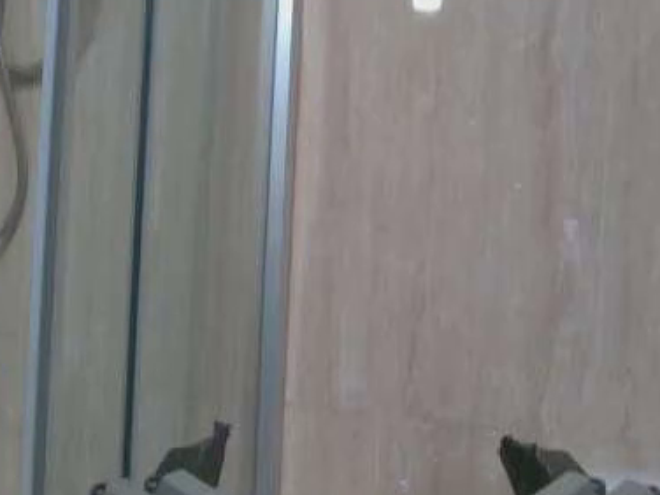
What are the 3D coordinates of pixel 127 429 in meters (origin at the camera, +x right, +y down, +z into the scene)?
(-0.145, 0.097, 0.404)

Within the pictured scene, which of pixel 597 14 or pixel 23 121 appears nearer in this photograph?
pixel 597 14

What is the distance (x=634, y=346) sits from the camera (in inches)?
29.60

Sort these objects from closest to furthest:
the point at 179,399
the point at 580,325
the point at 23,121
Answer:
1. the point at 179,399
2. the point at 580,325
3. the point at 23,121

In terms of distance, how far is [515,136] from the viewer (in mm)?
794

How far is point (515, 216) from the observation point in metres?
0.785

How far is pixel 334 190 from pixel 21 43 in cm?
52.8

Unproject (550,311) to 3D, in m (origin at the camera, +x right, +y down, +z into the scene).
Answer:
(0.299, 0.067, 0.770)

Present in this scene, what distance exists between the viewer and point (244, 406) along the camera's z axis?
2.399ft

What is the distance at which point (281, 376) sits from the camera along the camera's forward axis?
80.1 cm

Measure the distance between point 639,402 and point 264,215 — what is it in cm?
54.0

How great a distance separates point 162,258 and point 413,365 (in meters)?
0.419

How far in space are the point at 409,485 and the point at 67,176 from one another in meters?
0.553

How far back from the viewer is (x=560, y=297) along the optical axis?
769 mm

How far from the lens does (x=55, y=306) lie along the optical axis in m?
0.361

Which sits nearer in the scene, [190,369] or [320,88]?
[190,369]

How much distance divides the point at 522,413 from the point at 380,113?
1.220 ft

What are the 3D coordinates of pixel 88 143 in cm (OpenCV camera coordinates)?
(-16.8, -5.4, 40.0)

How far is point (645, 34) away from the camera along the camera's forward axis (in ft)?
2.544

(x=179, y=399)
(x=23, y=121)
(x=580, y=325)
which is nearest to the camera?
(x=179, y=399)

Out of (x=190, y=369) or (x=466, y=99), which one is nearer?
(x=190, y=369)

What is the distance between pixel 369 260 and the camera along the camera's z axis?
0.809 m

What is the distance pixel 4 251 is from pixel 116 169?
24.25 inches
